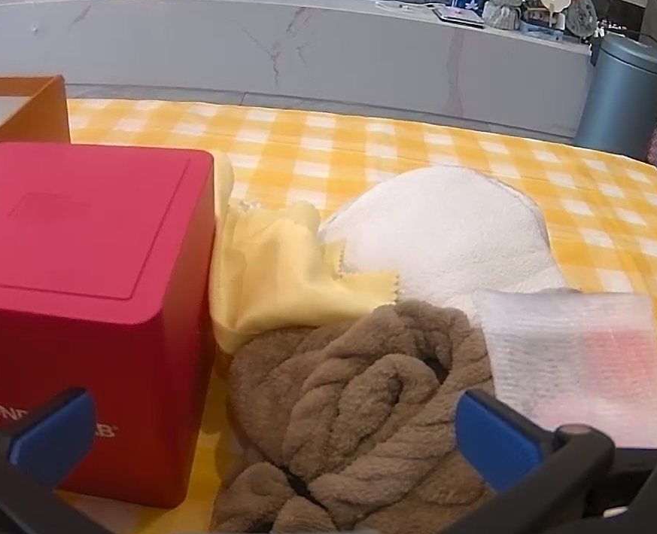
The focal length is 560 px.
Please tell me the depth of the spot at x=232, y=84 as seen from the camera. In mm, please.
roughly 1613 mm
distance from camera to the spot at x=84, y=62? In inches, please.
roughly 61.4 in
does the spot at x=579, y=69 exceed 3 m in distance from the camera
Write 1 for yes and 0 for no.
0
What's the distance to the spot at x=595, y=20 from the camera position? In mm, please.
roughly 1619 mm
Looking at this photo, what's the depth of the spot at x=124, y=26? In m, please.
roughly 1.499 m
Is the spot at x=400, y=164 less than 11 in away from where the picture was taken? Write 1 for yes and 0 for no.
0
